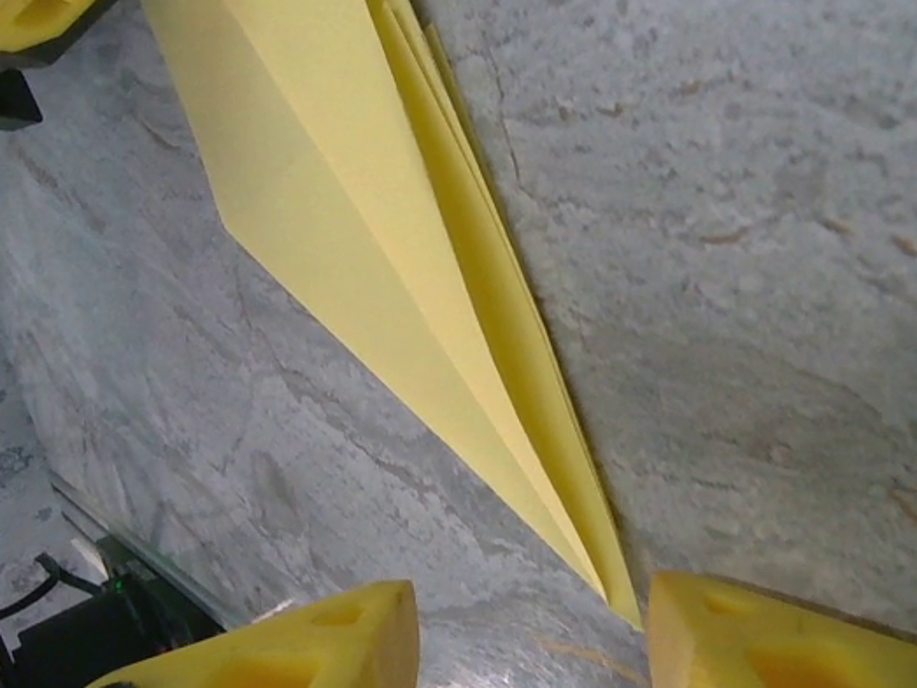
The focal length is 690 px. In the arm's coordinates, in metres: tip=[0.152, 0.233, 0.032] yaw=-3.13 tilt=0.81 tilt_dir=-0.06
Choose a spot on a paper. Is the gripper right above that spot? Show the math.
Paper: pixel (342, 165)
Spot straight below the gripper: (618, 549)
Gap right in the picture ≈ -0.063 m
Gap up in the picture ≈ 0.053 m
Picture right, in the arm's axes = (cos(yaw), sin(yaw)) = (cos(-3.13), sin(-3.13)) = (-1.000, -0.012)
Picture up, in the arm's axes = (-sin(yaw), cos(yaw)) = (0.012, -1.000)
Move = gap right × picture right + gap up × picture up = -0.063 × (-1.000, -0.012) + 0.053 × (0.012, -1.000) = (0.064, -0.052) m
Goal = tip + move = (0.152, 0.233) + (0.064, -0.052) = (0.216, 0.181) m
Length of the move = √(0.064² + (-0.052)²) = 0.082 m
Lined up (within 0.02 m)? 0.082 ≥ 0.02, so no
